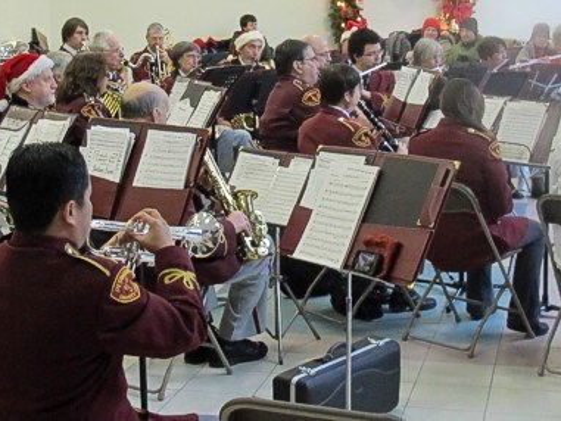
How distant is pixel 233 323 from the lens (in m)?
4.75

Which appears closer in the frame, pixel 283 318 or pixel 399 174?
pixel 399 174

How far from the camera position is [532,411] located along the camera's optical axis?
4.23 meters

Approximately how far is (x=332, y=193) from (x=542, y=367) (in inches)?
62.9

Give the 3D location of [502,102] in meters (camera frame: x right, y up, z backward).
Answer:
(1.13, 0.55, -5.84)

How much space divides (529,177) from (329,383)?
509 centimetres

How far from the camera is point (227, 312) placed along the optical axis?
15.7ft

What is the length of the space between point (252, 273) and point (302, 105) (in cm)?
194

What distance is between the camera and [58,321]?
2.43 meters

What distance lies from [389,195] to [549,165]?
178 cm

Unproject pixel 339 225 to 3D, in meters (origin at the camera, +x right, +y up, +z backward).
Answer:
(0.18, -0.05, -3.43)

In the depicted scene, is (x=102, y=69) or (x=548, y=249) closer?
(x=548, y=249)

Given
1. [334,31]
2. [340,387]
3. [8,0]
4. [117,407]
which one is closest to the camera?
[117,407]

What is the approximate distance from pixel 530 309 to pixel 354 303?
0.81m

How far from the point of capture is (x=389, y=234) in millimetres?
3336

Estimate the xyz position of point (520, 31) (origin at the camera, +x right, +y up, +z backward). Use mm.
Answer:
(3106, 2318, -14893)

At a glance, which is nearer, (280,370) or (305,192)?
(305,192)

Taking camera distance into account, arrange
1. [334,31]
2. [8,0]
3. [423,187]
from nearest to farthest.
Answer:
[423,187] → [8,0] → [334,31]

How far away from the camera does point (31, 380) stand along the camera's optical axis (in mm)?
2483

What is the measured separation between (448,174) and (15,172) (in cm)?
134

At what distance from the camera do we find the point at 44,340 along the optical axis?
2448 mm

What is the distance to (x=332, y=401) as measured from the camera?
12.9ft

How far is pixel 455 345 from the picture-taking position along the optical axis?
5072 millimetres
